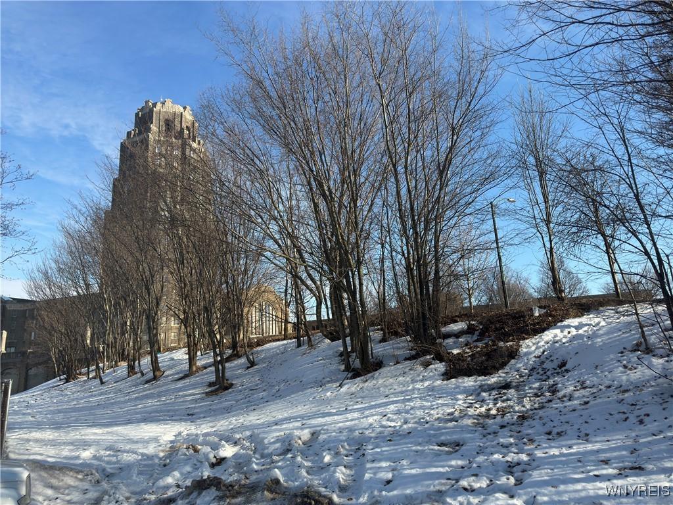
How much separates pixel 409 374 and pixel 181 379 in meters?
10.8

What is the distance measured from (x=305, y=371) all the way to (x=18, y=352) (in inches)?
2674

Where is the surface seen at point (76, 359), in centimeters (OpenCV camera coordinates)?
(-1892, 777, 3159)

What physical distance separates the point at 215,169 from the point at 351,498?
841cm

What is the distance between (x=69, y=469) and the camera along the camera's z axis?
6.46m

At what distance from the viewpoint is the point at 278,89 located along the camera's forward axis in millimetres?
10195

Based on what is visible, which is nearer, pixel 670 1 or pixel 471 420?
pixel 670 1

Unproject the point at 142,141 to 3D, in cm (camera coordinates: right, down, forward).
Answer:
(-733, -418, 1638)

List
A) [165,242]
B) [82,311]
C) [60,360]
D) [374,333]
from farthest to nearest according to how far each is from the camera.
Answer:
[60,360] → [82,311] → [165,242] → [374,333]

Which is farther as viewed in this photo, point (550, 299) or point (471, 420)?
point (550, 299)

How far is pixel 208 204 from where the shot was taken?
10906 millimetres

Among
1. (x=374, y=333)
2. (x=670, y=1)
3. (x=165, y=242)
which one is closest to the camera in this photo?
(x=670, y=1)

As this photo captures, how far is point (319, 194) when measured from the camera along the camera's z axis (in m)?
10.9

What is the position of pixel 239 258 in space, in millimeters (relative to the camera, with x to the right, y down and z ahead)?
(-3336, 192, 14938)

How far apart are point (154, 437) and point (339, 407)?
353 centimetres

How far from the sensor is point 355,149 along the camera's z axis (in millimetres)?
10641

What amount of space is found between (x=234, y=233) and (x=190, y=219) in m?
3.02

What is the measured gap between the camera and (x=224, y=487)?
5.36m

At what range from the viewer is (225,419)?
9406 mm

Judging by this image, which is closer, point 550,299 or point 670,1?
point 670,1

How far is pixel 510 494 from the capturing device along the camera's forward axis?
4.12 metres

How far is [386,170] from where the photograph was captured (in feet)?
35.0

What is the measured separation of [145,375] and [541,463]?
19.6 m
